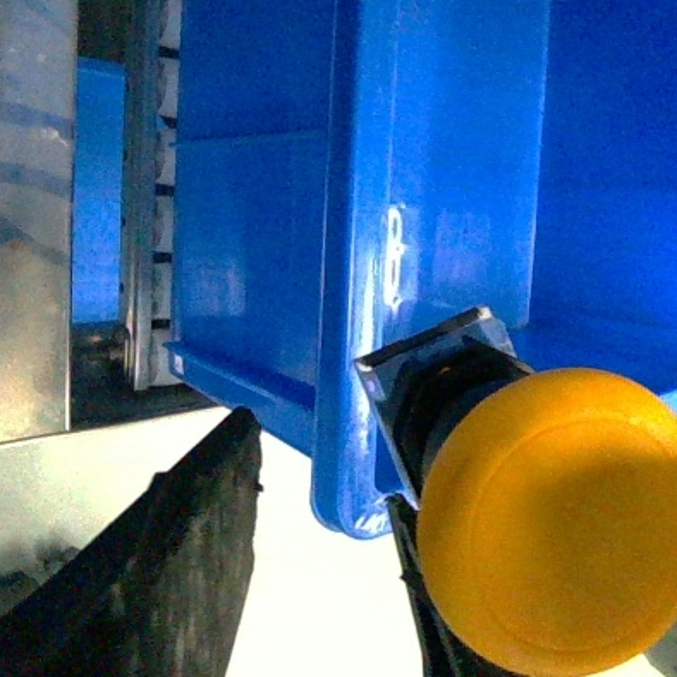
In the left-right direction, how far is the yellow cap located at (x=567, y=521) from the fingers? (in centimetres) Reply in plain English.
Probably 1.1 centimetres to the right.
